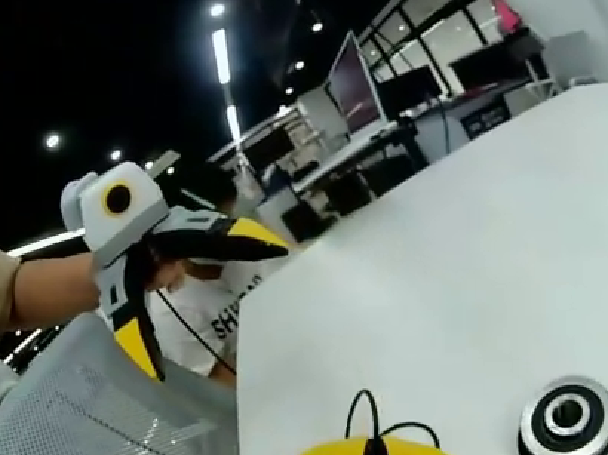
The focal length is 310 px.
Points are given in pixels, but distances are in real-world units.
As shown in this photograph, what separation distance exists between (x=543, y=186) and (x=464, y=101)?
1.863 meters

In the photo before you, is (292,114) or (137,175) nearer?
(137,175)

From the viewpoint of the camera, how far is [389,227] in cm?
42.7

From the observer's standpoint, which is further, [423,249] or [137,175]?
[423,249]

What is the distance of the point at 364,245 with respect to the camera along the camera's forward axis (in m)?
0.421

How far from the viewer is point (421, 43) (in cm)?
355.4

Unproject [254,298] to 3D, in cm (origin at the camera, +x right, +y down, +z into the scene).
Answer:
(-8.5, 11.5, 51.1)

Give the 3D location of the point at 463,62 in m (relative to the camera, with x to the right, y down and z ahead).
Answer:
(1.579, -1.894, 2.772)

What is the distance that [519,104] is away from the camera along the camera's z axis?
1.745 metres

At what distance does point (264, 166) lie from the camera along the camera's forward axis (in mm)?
3741

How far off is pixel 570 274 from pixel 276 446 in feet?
0.780

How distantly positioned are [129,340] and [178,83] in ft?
12.189

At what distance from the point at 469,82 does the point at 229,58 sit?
100.97 inches

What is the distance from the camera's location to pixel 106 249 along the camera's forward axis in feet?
0.719

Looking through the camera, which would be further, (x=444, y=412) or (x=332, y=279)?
(x=332, y=279)

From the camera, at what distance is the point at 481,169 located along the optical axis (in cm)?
43.0

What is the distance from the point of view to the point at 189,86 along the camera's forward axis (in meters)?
3.326

